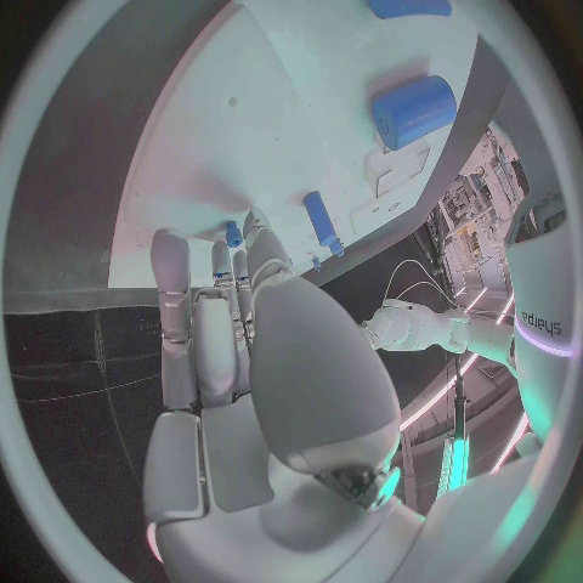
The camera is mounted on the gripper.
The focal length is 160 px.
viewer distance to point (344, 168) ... 13.6cm
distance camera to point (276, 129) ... 8.3cm
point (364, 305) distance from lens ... 75.6cm
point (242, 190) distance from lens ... 11.7cm
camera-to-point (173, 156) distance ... 6.8cm
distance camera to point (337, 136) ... 10.1cm
